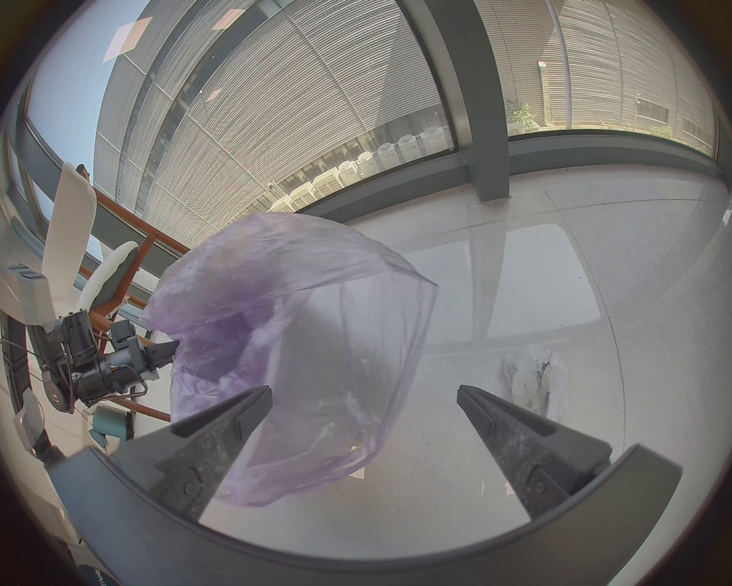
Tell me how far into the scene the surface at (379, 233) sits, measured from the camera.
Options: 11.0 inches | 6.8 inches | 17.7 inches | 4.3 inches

17.7 inches

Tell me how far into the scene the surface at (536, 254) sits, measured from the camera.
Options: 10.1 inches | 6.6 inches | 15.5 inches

10.1 inches

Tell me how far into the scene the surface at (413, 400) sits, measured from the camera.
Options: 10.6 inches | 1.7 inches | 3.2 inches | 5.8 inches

10.6 inches

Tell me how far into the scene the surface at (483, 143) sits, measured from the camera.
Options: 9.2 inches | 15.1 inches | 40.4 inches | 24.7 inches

9.2 inches

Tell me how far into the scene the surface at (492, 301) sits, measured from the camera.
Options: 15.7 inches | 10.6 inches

10.6 inches

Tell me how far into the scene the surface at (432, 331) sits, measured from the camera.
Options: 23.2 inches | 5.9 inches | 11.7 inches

11.7 inches

